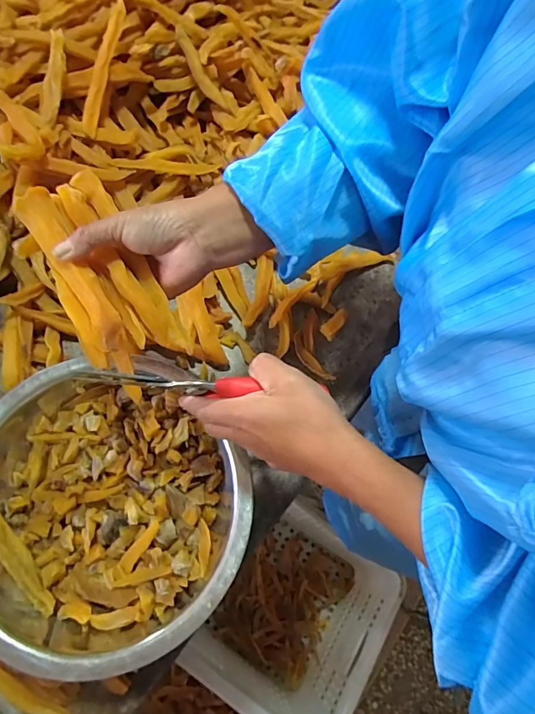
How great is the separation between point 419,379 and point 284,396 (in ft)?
0.286

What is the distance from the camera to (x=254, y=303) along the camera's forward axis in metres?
0.542

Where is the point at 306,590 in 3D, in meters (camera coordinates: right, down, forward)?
(0.096, 0.585, 1.103)

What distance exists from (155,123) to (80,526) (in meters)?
0.532

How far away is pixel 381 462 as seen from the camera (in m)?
0.290

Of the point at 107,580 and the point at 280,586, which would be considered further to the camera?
the point at 280,586

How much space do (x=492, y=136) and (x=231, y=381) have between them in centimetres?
21.6

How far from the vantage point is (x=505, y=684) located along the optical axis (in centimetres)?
23.6

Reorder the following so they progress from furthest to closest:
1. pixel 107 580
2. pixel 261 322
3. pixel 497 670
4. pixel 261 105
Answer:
pixel 261 105
pixel 261 322
pixel 107 580
pixel 497 670

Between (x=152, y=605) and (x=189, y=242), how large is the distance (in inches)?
12.31

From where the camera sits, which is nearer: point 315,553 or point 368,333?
point 368,333

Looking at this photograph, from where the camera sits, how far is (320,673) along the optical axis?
0.976 metres

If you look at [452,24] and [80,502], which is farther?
[80,502]

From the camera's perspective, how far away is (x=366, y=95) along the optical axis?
300 mm

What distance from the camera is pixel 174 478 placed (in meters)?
0.425

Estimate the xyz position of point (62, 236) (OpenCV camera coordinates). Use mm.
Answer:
(-161, -94, 332)

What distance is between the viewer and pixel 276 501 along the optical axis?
1.550 ft

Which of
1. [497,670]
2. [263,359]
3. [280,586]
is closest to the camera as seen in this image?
[497,670]

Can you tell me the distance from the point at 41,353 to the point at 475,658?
1.618 ft

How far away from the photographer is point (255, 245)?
12.84 inches

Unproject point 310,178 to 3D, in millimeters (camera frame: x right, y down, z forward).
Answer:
(29, -122, 303)

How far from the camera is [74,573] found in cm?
39.9

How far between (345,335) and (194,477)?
0.257 metres
